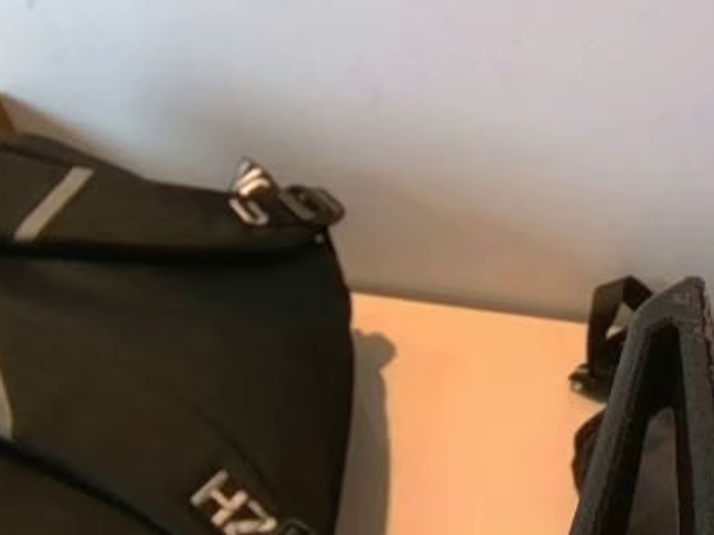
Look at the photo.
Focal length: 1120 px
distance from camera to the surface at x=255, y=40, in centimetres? It's about 74.5cm away.
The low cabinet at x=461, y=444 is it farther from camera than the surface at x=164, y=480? Yes
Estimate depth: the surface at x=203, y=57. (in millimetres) About 768mm from the camera.
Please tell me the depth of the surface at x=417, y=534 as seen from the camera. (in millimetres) It's about 711mm away.
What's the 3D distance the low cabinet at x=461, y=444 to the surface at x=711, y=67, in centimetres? I get 29.7cm.
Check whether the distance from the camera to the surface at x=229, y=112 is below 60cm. No
